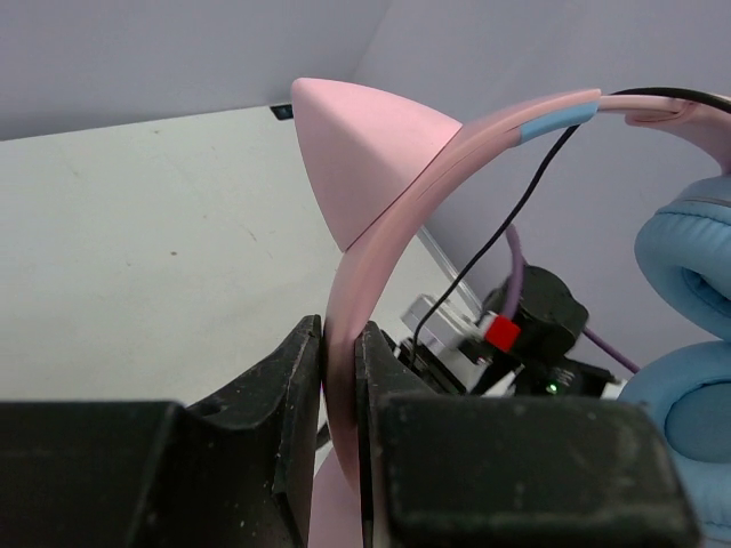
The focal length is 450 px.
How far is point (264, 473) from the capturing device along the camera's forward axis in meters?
0.062

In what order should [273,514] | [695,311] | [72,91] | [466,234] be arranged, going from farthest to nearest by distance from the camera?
[466,234]
[72,91]
[695,311]
[273,514]

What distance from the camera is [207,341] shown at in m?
0.542

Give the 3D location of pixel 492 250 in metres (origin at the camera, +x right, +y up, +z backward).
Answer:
(0.233, 0.048, -0.770)

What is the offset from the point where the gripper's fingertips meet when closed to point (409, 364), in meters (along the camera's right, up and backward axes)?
(0.048, -0.054, -0.215)

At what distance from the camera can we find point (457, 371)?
34.5 cm

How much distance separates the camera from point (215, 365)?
533 millimetres

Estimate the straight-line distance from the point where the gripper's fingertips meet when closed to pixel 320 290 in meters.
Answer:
0.500

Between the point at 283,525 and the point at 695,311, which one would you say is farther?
the point at 695,311

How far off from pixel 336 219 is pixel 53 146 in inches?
23.84

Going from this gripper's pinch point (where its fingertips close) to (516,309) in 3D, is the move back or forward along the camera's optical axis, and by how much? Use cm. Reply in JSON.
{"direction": "forward", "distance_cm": 18.7}

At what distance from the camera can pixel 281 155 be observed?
739 mm

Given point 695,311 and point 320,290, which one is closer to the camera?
point 695,311

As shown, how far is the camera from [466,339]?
12.73 inches

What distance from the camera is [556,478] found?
31mm

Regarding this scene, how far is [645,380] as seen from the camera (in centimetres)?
18.7

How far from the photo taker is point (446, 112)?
0.746 metres

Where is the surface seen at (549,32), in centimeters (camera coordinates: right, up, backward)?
(25.8, 32.9, -59.4)

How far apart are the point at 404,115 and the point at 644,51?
1.869ft

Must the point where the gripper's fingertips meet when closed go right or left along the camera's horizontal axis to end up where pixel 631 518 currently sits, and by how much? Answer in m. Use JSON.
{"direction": "right", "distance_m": 0.023}

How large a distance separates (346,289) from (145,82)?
24.38 inches

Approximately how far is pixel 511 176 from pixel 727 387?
0.580 metres

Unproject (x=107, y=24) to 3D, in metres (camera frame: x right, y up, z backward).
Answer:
(-0.285, 0.291, -0.508)

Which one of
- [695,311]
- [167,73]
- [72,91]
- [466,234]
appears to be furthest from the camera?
[466,234]

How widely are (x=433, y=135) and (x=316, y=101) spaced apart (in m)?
0.034

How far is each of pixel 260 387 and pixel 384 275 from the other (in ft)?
0.170

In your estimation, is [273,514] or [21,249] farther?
[21,249]
